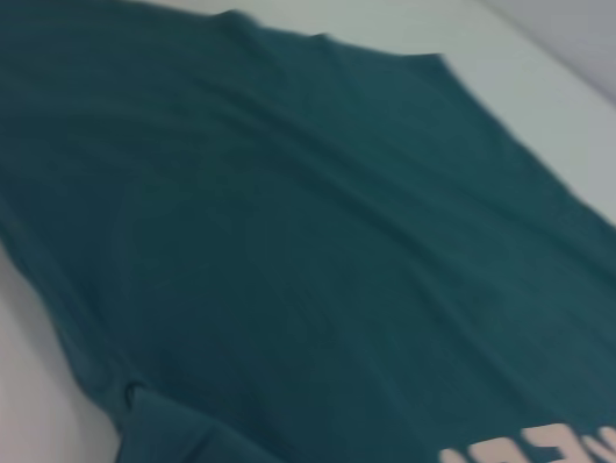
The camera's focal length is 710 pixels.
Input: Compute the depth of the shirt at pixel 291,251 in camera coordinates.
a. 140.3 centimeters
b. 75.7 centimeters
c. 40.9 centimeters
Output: c. 40.9 centimeters
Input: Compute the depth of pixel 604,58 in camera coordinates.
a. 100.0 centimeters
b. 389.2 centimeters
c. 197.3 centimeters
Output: a. 100.0 centimeters
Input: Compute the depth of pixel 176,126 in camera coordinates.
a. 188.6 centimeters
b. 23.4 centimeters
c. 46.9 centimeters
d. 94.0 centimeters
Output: c. 46.9 centimeters
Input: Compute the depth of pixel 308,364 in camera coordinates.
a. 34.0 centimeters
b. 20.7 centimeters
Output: a. 34.0 centimeters
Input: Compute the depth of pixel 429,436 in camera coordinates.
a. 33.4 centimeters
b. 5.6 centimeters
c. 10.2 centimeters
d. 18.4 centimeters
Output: a. 33.4 centimeters
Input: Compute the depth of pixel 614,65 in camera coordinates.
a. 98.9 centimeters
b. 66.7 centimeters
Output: a. 98.9 centimeters
